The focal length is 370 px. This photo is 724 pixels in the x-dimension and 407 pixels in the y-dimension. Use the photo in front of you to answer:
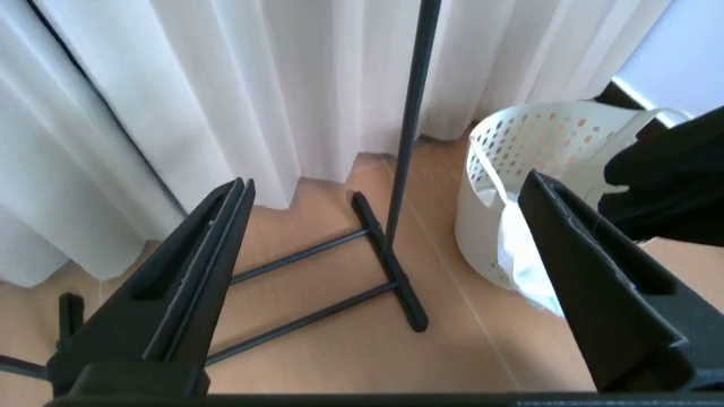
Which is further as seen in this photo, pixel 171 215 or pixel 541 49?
pixel 541 49

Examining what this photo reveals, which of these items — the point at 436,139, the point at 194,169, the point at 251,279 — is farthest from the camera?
the point at 436,139

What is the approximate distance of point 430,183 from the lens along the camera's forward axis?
114.0 cm

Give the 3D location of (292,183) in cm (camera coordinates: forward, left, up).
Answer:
(101.7, 18.7, 5.5)

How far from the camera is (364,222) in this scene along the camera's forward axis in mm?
1034

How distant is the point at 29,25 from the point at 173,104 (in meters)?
0.228

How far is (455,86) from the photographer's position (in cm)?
99.6

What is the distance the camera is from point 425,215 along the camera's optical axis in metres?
1.076

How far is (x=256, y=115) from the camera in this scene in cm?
74.1

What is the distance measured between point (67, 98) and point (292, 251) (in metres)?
0.591

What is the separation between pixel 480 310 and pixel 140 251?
34.61 inches

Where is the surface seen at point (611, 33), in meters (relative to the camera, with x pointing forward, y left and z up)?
(1.052, -0.712, 0.485)

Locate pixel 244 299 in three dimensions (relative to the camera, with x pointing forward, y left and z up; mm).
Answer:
(925, 289, -238)

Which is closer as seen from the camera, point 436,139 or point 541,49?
point 541,49

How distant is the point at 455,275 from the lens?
97.5cm

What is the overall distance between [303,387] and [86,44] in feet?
2.426

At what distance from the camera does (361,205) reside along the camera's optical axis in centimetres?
104.4

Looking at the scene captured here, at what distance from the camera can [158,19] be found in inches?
22.92

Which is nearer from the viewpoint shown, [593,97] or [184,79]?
[184,79]

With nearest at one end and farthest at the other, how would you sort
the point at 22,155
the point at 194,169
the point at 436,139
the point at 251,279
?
the point at 22,155 → the point at 194,169 → the point at 251,279 → the point at 436,139

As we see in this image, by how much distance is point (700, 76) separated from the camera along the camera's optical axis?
1041mm

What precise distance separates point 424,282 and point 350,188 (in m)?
0.352

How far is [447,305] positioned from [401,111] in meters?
0.512
